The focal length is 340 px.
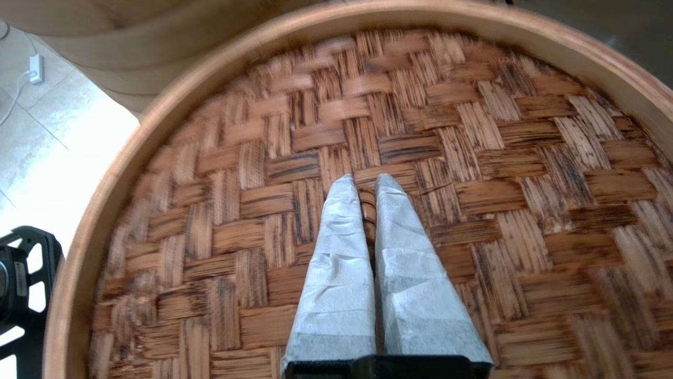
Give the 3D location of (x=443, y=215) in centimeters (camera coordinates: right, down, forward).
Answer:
(4.3, 1.0, 14.2)

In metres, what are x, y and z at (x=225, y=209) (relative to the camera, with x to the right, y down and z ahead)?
(-0.054, 0.009, 0.162)

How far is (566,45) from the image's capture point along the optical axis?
15.9 cm

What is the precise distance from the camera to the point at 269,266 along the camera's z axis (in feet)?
0.478

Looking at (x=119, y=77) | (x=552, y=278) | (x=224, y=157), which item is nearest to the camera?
(x=552, y=278)

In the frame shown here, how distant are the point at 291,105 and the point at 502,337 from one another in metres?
0.145

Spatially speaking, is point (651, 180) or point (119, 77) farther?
point (119, 77)

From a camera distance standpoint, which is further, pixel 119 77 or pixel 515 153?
pixel 119 77

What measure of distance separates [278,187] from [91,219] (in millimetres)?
92

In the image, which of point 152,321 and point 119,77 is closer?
point 152,321

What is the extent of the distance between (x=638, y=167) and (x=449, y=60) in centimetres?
9.6

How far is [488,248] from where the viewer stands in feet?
0.436

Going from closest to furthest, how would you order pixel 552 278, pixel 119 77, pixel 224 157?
pixel 552 278, pixel 224 157, pixel 119 77

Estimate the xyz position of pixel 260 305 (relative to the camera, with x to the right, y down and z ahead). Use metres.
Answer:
(-0.033, 0.047, 0.141)

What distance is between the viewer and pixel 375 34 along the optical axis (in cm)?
19.6

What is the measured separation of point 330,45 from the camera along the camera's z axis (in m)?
0.199

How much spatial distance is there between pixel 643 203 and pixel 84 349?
236mm

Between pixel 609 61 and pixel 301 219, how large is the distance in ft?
0.508

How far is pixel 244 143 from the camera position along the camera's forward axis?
7.03 inches

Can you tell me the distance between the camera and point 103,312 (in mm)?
147

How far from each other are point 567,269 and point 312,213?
0.102m

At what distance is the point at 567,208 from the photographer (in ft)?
0.441

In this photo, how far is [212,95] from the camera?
20.2 cm
